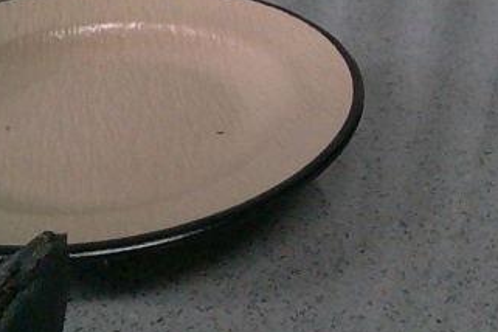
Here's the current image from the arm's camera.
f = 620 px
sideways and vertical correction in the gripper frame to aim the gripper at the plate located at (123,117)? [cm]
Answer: 7.1 to the left, 7.8 down
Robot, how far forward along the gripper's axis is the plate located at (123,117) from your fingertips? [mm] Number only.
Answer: 175
